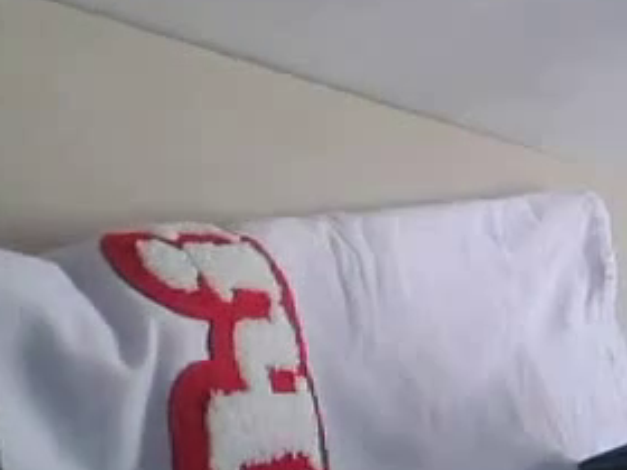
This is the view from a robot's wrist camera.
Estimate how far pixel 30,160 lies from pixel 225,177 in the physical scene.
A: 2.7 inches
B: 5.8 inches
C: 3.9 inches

C

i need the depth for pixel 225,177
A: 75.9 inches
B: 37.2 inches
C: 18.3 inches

C

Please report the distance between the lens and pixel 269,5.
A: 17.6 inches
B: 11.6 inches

A

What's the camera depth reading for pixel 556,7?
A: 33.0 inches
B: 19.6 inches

B

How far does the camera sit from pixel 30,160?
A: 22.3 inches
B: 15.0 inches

B

